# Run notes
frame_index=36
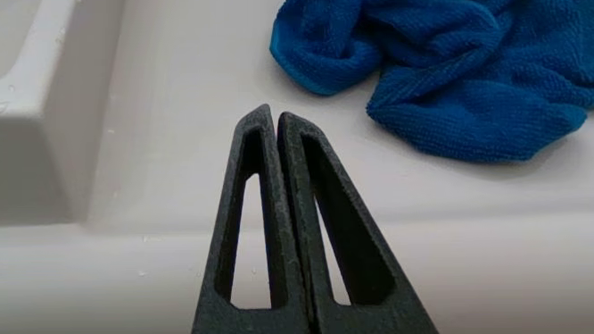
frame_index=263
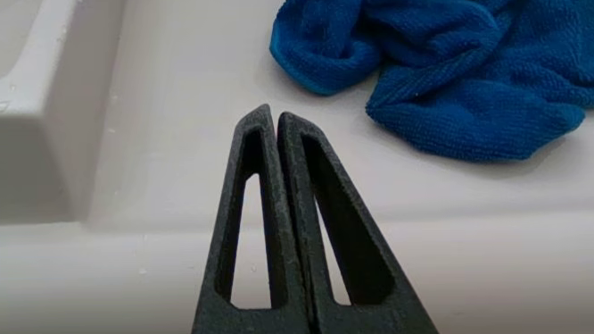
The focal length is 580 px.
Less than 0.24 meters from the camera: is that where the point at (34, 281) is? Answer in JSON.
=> {"estimate": true}
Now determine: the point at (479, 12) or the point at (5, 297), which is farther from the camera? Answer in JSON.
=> {"estimate": "point at (479, 12)"}
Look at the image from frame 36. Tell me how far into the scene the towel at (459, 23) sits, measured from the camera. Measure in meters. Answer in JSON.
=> {"estimate_m": 0.262}
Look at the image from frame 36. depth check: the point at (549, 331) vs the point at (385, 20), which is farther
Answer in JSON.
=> {"estimate": "point at (385, 20)"}
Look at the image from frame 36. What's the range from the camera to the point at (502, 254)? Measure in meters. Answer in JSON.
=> {"estimate_m": 0.216}
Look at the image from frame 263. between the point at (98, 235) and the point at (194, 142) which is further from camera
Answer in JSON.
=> {"estimate": "point at (194, 142)"}
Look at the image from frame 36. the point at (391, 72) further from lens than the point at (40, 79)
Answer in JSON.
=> {"estimate": true}
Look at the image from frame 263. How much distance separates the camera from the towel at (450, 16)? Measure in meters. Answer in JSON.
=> {"estimate_m": 0.264}
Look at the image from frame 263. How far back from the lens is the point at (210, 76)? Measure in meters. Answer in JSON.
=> {"estimate_m": 0.294}
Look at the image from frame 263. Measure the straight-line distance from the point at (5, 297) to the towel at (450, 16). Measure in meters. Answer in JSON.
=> {"estimate_m": 0.217}
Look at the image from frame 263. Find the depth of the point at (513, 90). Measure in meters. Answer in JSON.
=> {"estimate_m": 0.249}
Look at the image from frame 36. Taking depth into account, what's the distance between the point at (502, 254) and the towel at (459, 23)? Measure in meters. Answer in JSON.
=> {"estimate_m": 0.106}
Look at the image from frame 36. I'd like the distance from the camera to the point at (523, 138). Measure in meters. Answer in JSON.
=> {"estimate_m": 0.237}
